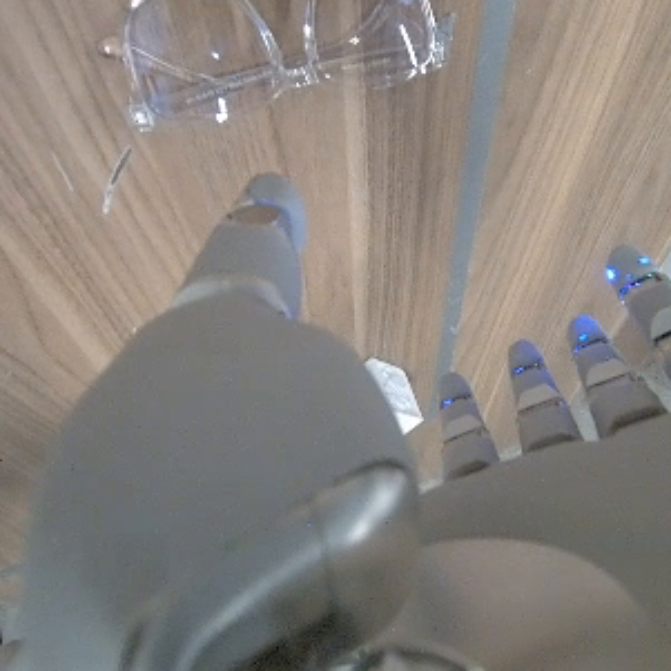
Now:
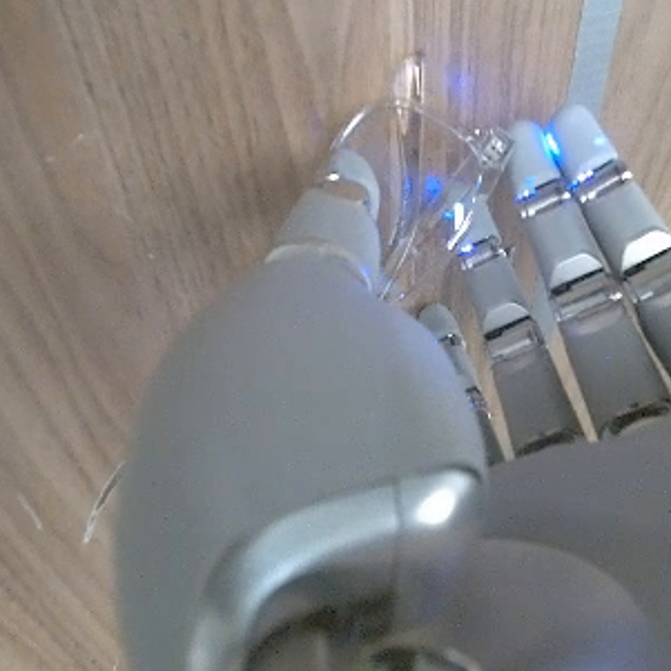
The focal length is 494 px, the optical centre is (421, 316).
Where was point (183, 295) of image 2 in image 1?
[165, 2]
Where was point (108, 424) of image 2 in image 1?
[114, 110]
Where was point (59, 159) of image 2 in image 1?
out of view
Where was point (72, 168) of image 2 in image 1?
out of view
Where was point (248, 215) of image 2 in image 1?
out of view
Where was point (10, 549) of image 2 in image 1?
[51, 201]
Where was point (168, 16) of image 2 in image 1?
out of view
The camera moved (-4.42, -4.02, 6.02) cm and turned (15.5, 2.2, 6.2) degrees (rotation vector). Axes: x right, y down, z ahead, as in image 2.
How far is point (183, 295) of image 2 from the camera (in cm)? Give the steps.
In image 1: (165, 2)
Lens distortion: small, but non-square pixels can throw off triangulation
Depth ~ 15.2 cm
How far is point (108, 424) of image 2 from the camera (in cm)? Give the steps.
In image 1: (114, 110)
Lens distortion: small, but non-square pixels can throw off triangulation
Depth ~ 16.2 cm
